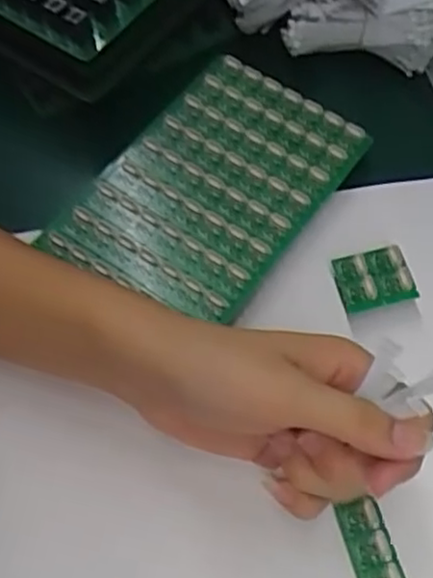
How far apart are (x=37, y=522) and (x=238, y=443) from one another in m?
0.13

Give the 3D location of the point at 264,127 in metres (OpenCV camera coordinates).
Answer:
(0.031, -0.103, 0.449)

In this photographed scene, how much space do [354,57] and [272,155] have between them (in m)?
0.11

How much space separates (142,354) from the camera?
296 mm

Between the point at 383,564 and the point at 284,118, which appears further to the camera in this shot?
the point at 284,118

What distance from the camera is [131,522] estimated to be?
1.201 ft

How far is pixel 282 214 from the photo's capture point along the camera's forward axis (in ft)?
1.37

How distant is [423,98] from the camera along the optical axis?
19.34 inches

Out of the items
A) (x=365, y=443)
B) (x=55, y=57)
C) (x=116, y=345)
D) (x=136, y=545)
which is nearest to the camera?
(x=365, y=443)

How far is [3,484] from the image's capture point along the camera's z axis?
0.38 metres

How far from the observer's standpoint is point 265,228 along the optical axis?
1.349 feet

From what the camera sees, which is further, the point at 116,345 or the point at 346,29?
the point at 346,29

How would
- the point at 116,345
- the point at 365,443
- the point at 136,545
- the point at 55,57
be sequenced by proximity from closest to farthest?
the point at 365,443 < the point at 116,345 < the point at 136,545 < the point at 55,57

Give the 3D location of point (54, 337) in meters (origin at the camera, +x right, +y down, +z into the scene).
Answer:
(-0.074, 0.023, 0.330)

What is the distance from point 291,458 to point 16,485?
0.521 ft

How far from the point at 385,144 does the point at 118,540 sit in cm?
32.4

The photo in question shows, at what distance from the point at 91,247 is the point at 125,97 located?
0.378 feet

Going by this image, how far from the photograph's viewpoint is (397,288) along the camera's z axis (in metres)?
0.39

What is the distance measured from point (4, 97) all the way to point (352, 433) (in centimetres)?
35.1

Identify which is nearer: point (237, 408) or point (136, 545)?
point (237, 408)

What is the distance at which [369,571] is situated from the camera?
0.32 m

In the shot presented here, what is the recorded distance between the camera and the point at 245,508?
1.158 feet

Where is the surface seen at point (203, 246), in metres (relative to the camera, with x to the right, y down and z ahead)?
(-0.007, -0.025, 0.408)
